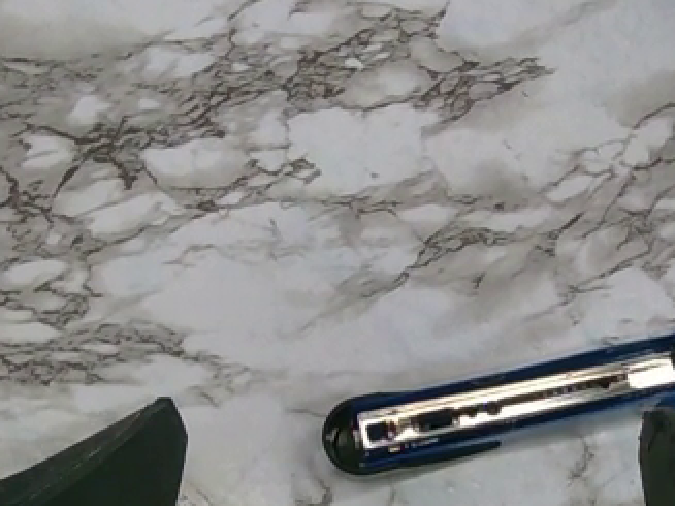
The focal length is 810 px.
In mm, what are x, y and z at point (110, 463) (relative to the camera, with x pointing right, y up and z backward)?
(-32, -30, -119)

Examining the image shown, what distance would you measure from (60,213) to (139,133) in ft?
0.149

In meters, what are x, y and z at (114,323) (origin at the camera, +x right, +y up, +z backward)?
(-0.082, -0.027, -0.311)

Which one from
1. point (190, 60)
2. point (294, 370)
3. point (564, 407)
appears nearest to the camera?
point (564, 407)

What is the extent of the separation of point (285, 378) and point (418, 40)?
16.8 centimetres

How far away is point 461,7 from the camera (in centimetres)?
38.3

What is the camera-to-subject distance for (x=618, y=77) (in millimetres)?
376

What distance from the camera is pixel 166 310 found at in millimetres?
314

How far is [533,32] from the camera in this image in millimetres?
382

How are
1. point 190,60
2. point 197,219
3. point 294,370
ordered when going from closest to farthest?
1. point 294,370
2. point 197,219
3. point 190,60

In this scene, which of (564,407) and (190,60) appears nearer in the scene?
(564,407)

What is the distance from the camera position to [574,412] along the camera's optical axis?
0.931ft

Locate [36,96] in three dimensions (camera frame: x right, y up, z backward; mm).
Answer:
(-119, 62, -346)

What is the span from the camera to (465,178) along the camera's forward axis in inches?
13.68

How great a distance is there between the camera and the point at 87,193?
1.086ft

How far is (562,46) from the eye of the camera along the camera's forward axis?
38.0cm

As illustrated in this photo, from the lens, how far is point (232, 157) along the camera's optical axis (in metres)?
0.342

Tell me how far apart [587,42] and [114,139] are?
0.218 metres

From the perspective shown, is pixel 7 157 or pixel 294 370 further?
pixel 7 157

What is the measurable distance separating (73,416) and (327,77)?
174 mm

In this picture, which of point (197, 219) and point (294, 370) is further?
point (197, 219)

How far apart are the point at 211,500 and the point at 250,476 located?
0.052 feet

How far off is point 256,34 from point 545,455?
21.7 cm
